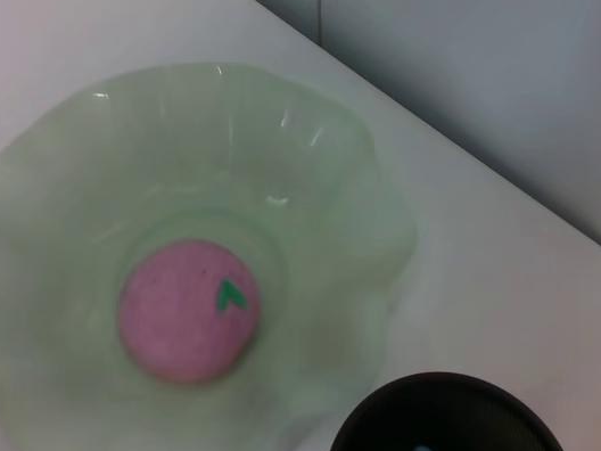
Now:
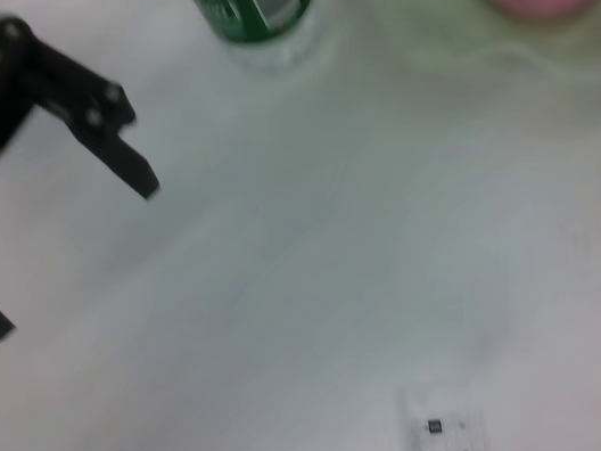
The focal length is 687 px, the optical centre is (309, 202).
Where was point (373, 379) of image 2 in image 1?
out of view
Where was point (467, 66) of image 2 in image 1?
[119, 425]
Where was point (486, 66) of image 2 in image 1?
[138, 426]
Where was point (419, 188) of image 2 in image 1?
out of view
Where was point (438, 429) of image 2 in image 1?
out of view
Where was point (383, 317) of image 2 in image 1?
out of view
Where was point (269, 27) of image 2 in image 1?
out of view
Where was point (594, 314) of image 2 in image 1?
out of view
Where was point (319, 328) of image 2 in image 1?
out of view
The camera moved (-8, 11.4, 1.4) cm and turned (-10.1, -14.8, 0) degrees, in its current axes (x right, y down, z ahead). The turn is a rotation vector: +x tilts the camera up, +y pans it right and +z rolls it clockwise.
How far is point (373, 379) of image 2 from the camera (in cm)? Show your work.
Same point in image 1: out of view, so can't triangulate
Depth by eye ≈ 30.3 cm
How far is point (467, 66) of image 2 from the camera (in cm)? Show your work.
Same point in image 1: (119, 425)
Lens distortion: small
Without the rotation = (119, 425) rotated by (10.1, 14.8, 0) degrees = (305, 291)
Disparity in y = 291 - 66 = 225 px
Pixels from centre = 291 - 202 = 89 px
Depth = (focal length · move down - pixels from centre · move ahead) / disparity = (687 · 11.4 - 89 · 1.4) / 225 = (7831.8 - 124.6) / 225 = 7707.2 / 225 = 34.3 cm
